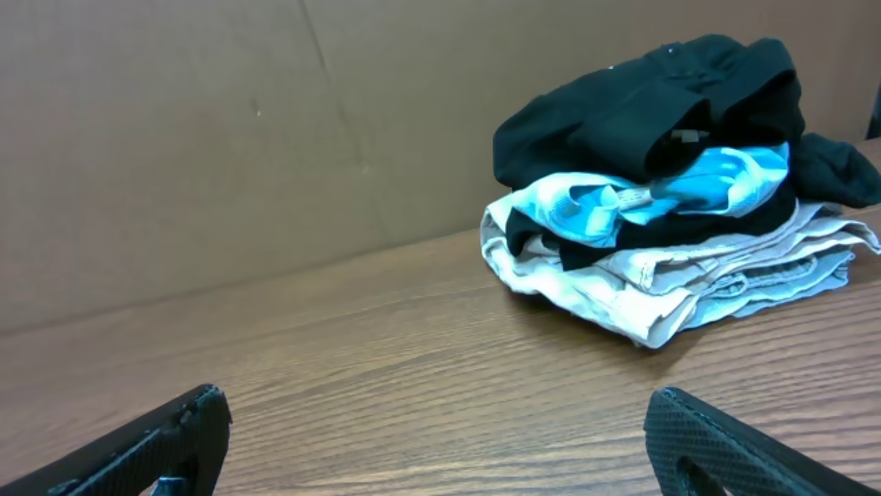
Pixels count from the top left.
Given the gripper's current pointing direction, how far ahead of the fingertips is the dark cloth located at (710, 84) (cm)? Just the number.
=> 29.5
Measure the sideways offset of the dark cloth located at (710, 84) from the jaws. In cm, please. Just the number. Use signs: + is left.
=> -21.1
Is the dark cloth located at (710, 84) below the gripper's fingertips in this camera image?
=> no
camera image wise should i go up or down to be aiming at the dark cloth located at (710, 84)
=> up
